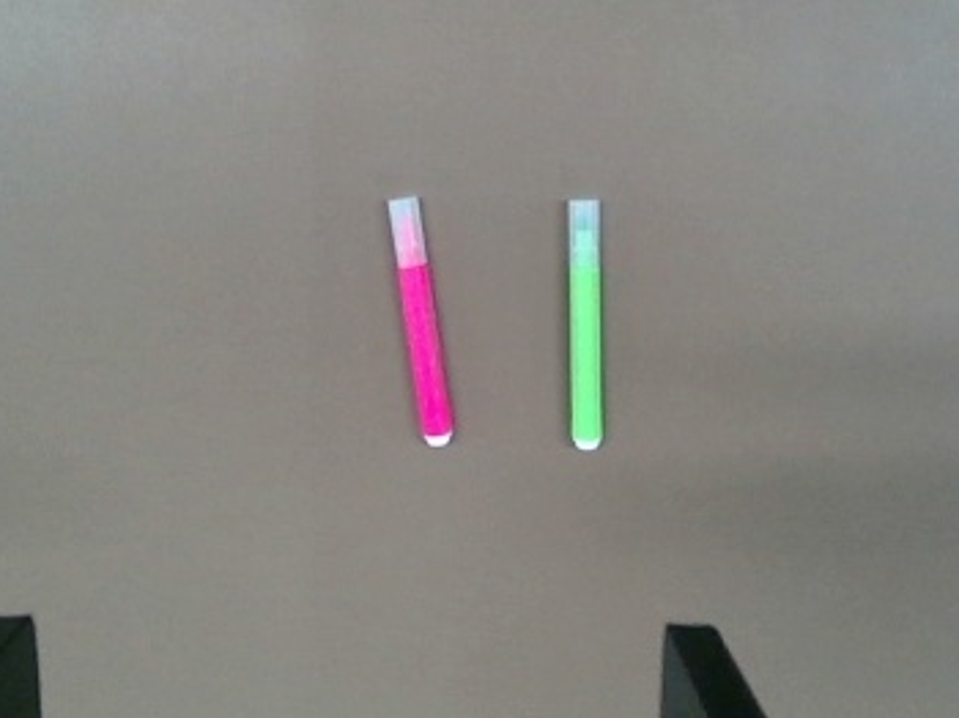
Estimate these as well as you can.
In Hebrew reading order, which of the pink pen near (404, 212) or the green pen near (579, 212) would be read last? Format: JSON
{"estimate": "the pink pen"}

If I nudge the green pen near (579, 212) closer to the pink pen near (404, 212), which way does it travel in the photo, right or left? Format: JSON
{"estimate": "left"}

